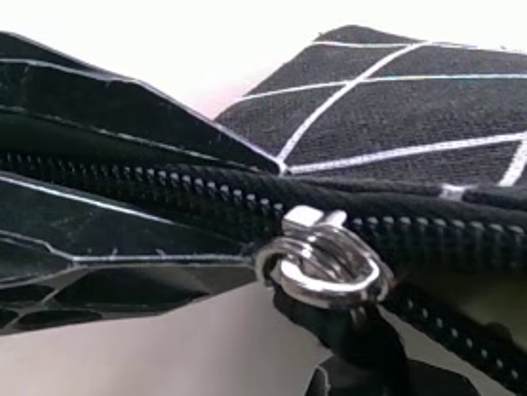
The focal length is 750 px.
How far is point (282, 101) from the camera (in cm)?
11.2
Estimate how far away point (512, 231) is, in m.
0.07
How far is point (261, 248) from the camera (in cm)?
7.6
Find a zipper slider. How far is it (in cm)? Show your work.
Location: (322, 265)
Edge pixels: (283, 231), (376, 303)
Span in the image = sqrt((376 - 283)^2 + (303 - 231)^2) = 118 px
Real span: about 1.2 cm
Distance from the camera = focal length * real span / span in the image = 750 * 1.2 / 118 = 7.6 cm
